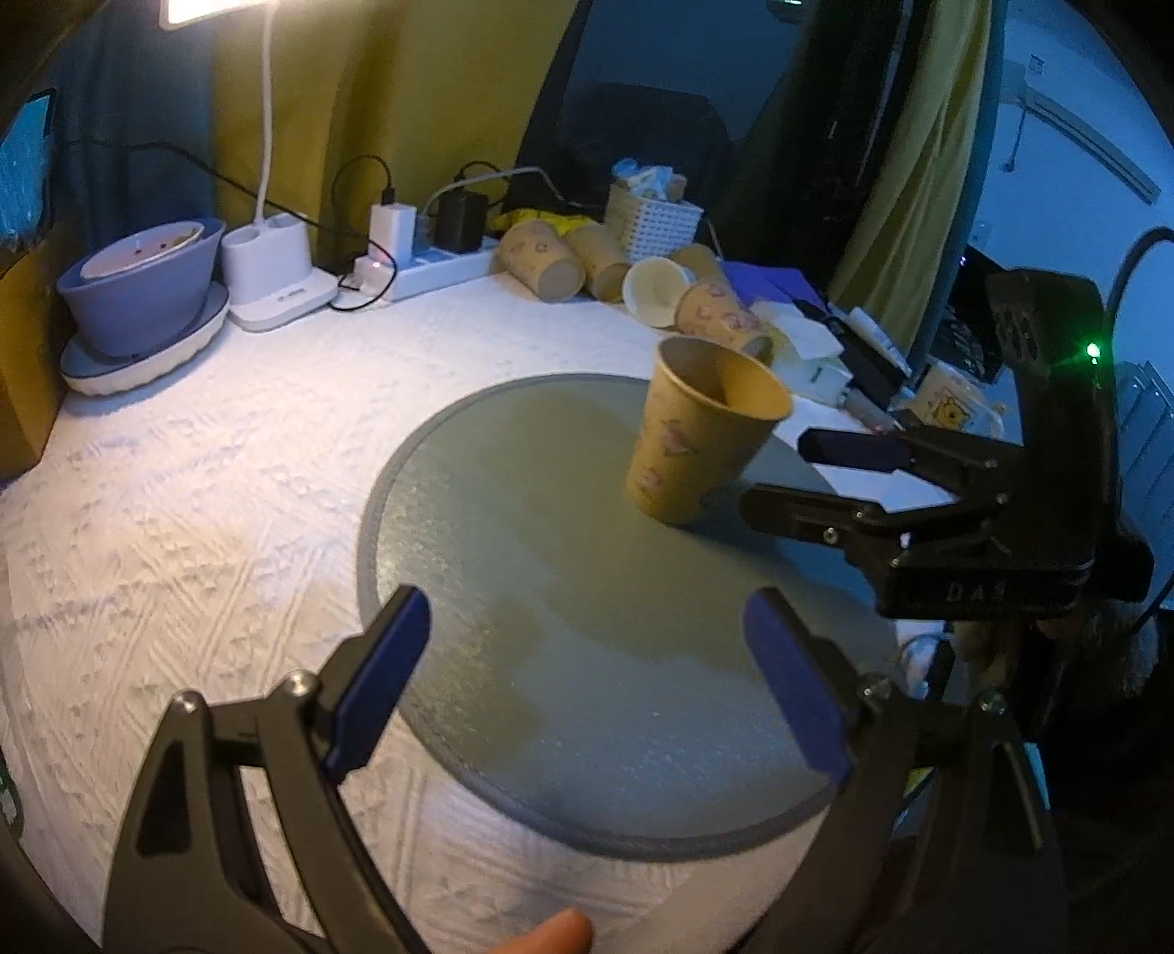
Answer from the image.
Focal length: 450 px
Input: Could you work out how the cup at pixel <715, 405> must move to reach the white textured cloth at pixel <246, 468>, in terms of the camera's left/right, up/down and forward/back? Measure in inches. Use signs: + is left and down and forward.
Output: 9.5, 1.0, 0.6
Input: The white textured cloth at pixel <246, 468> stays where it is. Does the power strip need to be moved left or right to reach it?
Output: left
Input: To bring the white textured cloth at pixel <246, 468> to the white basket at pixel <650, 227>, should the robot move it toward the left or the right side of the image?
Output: right
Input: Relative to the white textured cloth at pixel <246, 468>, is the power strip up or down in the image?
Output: up
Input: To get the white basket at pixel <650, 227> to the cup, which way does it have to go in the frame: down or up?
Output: down
